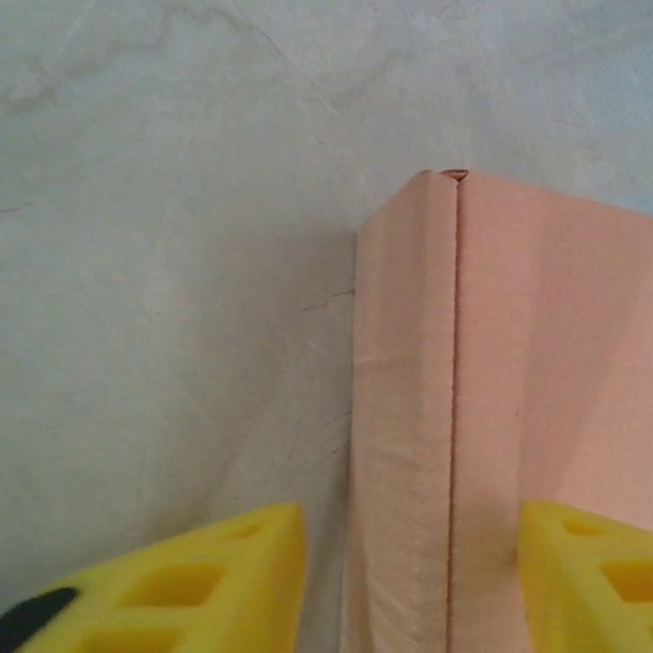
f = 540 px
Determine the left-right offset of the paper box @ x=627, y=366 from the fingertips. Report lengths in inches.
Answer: My estimate is 1.8 inches to the right.
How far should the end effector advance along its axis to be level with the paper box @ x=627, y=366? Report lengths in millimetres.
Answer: 28 millimetres more.
